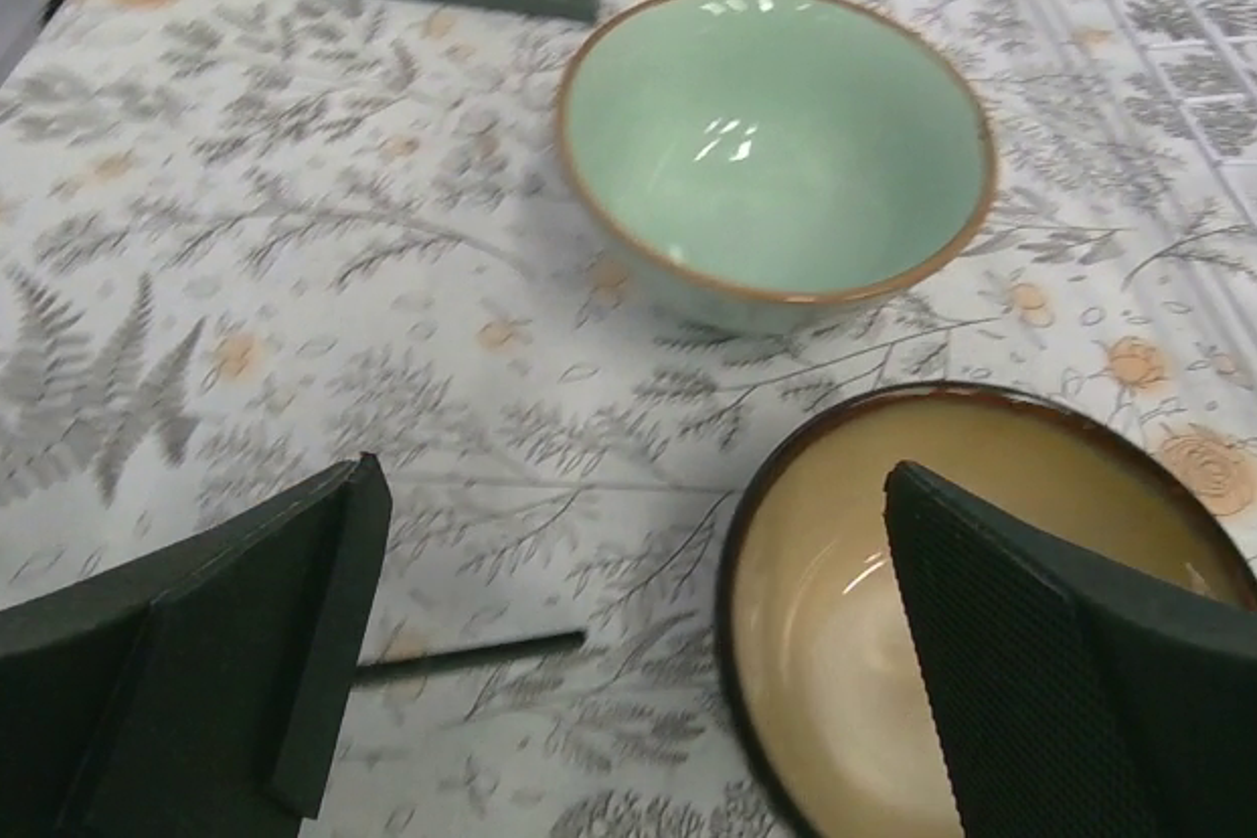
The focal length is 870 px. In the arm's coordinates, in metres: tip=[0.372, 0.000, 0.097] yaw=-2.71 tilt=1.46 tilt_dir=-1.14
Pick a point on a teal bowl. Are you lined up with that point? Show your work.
Teal bowl: at (778, 148)
Where the gripper would land if lowered vertically: (614, 625)
Offset right in the picture ≈ 0.048 m
Offset up in the picture ≈ 0.142 m
Picture right, in the arm's axes = (cos(yaw), sin(yaw)) = (cos(-2.71), sin(-2.71)) = (-0.908, -0.418)
Picture up, in the arm's axes = (-sin(yaw), cos(yaw)) = (0.418, -0.908)
Move = offset right × picture right + offset up × picture up = 0.048 × (-0.908, -0.418) + 0.142 × (0.418, -0.908) = (0.016, -0.149) m
Target = tip + move = (0.372, 0.000) + (0.016, -0.149) = (0.388, -0.149) m
Length of the move = √(0.016² + (-0.149)²) = 0.150 m
Lined up (within 0.02 m)? 0.150 ≥ 0.02, so no
